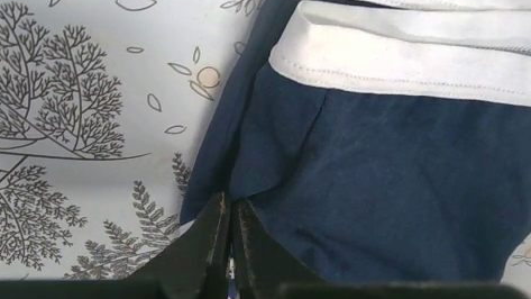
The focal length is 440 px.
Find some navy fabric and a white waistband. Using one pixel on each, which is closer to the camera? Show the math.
Navy fabric: pixel (380, 188), depth ≈ 17.5 cm
White waistband: pixel (341, 47), depth ≈ 13.5 cm
Compare the depths: 13.5 < 17.5
Answer: white waistband
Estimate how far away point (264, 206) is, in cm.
16.3
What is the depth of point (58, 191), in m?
0.15
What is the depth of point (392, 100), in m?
0.16
